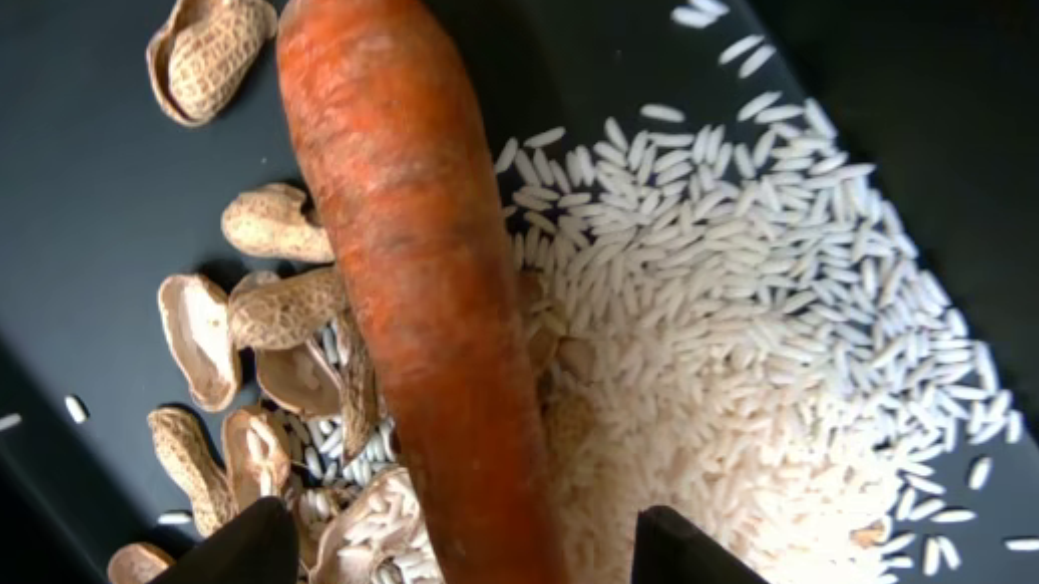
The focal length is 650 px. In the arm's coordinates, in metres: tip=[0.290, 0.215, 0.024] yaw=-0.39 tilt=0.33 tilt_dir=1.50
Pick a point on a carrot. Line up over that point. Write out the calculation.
Carrot: at (378, 93)
Where the gripper would land: (460, 533)
Offset right in the image ≈ -0.012 m
Offset up in the image ≈ 0.062 m
Image right, in the arm's axes = (cos(yaw), sin(yaw)) = (cos(-0.39), sin(-0.39)) = (0.925, -0.380)
Image up, in the arm's axes = (-sin(yaw), cos(yaw)) = (0.380, 0.925)
Move = offset right · image right + offset up · image up = -0.012 · (0.925, -0.380) + 0.062 · (0.380, 0.925) = (0.012, 0.062) m
Goal = tip + move = (0.290, 0.215) + (0.012, 0.062) = (0.302, 0.277) m
Distance to move = √(0.012² + 0.062²) = 0.063 m
Lined up before the move (within 0.02 m)? 0.063 ≥ 0.02, so no
